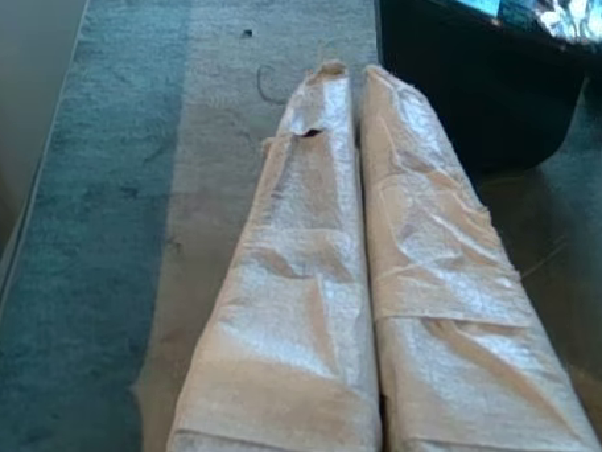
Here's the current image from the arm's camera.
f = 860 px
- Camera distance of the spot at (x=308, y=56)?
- Close to 133.7 cm.
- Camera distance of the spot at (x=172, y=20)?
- Close to 139.5 cm.
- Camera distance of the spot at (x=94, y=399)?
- Close to 90.8 cm.
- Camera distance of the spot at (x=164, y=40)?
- Close to 135.7 cm.
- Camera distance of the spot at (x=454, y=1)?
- Close to 65.7 cm.
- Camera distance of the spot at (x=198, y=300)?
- Close to 99.9 cm.
